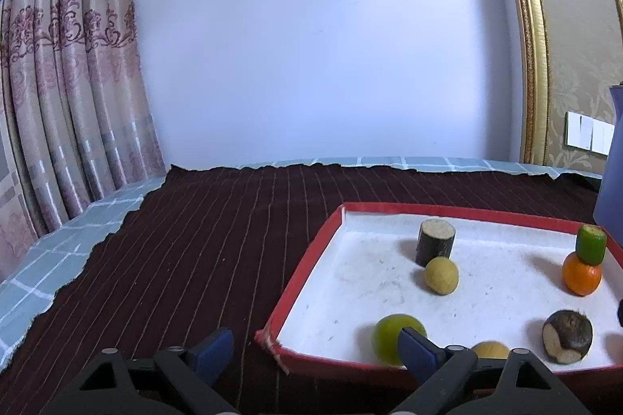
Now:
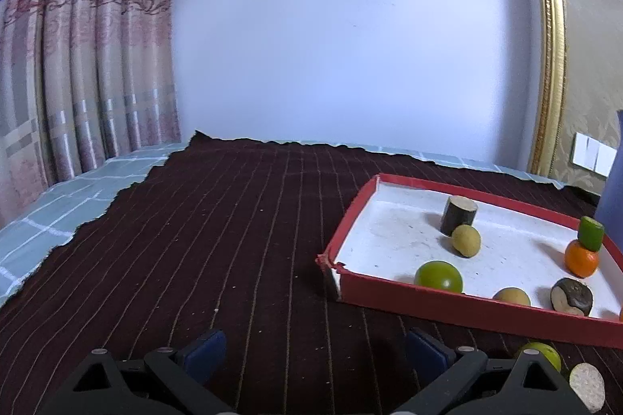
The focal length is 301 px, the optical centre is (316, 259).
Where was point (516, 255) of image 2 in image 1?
[504, 280]
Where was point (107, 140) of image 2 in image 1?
[90, 182]
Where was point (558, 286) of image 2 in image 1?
[550, 324]
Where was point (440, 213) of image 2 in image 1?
[416, 240]
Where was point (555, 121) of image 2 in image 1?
[543, 103]
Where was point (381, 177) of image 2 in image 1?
[347, 207]
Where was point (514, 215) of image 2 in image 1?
[502, 228]
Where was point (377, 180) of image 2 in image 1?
[342, 211]
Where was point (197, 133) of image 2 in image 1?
[172, 167]
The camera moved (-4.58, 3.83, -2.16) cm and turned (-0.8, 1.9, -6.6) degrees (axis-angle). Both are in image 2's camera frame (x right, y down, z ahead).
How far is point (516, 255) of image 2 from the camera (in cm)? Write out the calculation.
Same point in image 1: (504, 280)
Lens distortion: too large to triangulate
Estimated depth ~ 25.5 cm
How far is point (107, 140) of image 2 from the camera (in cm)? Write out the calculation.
Same point in image 1: (90, 182)
Lens distortion: too large to triangulate
Estimated depth ~ 72.4 cm
